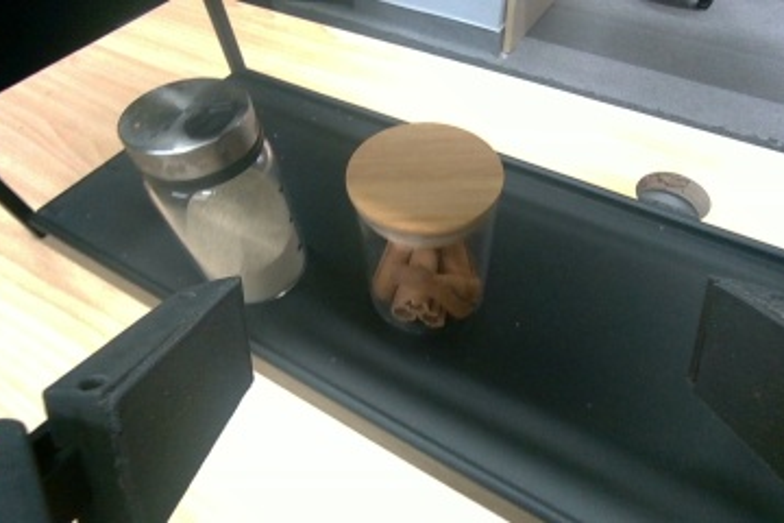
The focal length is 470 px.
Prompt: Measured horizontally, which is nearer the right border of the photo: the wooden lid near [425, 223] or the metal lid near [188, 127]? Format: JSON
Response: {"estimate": "the wooden lid"}

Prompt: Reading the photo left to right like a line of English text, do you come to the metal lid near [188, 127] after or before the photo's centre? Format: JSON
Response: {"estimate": "before"}

